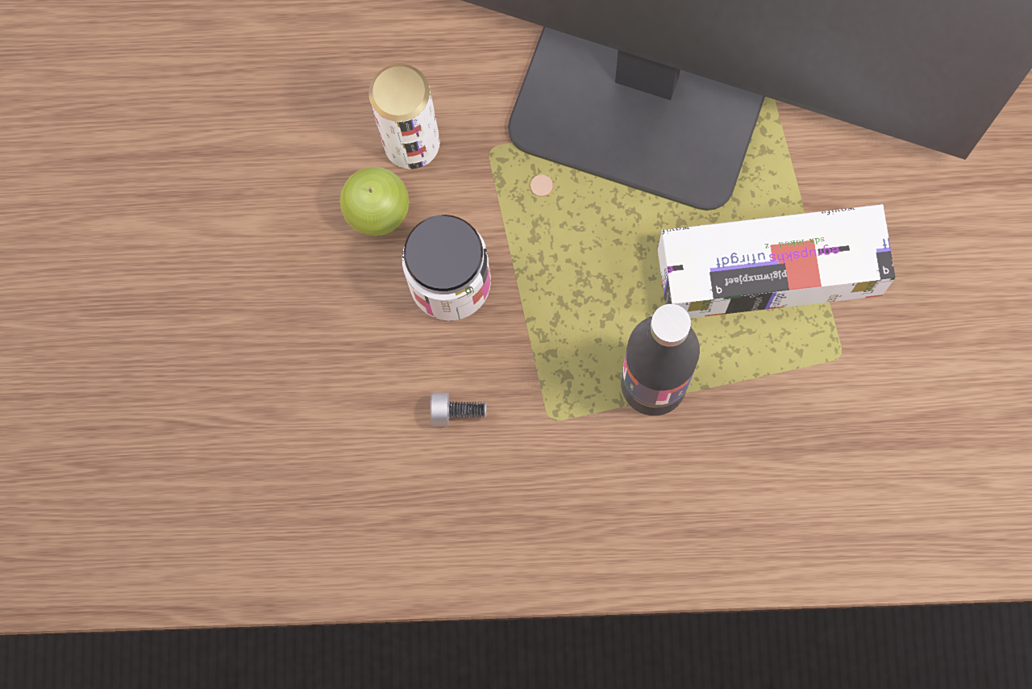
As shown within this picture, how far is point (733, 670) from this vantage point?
2159mm

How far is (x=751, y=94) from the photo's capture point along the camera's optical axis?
1550mm

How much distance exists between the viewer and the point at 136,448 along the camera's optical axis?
1498 mm

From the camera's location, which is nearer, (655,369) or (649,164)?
(655,369)

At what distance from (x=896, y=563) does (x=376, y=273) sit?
53.6cm

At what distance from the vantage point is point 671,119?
1.546m

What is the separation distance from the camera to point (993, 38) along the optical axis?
3.945 ft

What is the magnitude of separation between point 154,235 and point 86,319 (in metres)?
0.099

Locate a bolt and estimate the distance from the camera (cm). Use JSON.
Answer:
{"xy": [452, 409], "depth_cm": 147.9}

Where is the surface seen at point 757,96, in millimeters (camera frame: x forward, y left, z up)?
(1549, -226, 232)

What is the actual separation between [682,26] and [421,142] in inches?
10.54

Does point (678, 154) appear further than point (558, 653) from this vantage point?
No

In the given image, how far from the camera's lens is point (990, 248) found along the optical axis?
4.993 feet

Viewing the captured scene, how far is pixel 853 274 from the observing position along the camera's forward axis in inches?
57.18

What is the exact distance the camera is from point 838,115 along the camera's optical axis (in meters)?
1.429

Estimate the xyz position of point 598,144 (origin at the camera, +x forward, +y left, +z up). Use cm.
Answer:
(154.2, -7.7, 18.7)

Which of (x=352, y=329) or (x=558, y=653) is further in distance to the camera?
(x=558, y=653)

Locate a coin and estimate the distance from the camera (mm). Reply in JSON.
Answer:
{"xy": [541, 185], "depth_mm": 1543}

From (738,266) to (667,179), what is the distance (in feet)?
0.415
